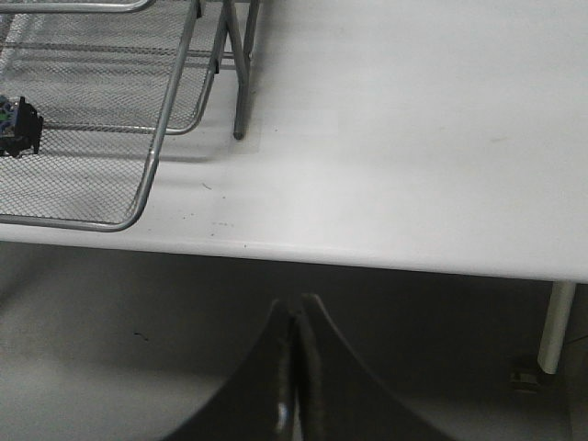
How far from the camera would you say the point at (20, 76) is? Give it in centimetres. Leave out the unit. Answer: 49.4
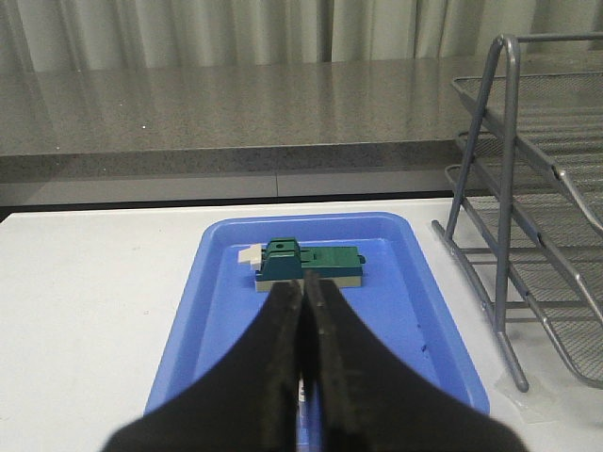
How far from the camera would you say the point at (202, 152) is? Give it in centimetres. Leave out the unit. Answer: 66.3
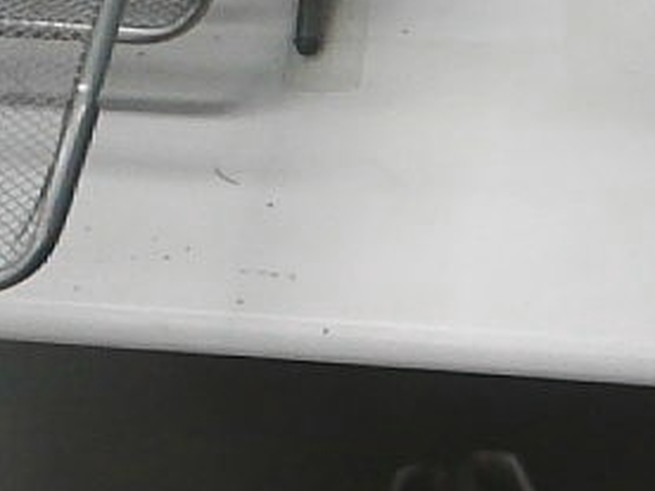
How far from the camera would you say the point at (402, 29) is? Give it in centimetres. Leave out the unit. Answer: 44.5
